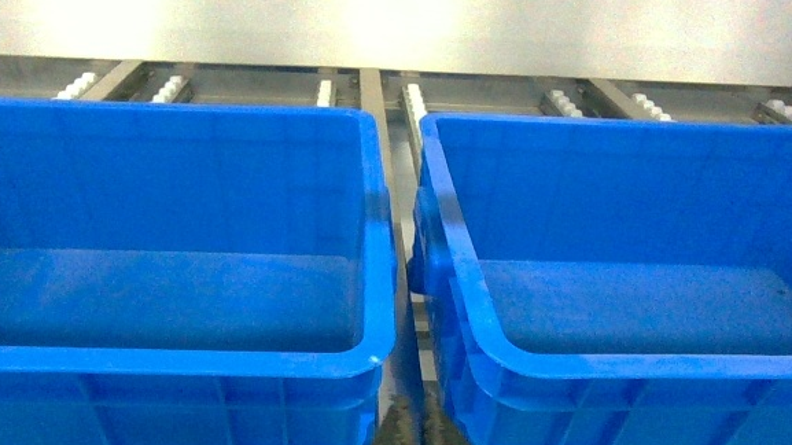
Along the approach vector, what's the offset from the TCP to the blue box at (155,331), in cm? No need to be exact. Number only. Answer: 34
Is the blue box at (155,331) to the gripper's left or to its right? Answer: left
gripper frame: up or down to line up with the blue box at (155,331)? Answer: down
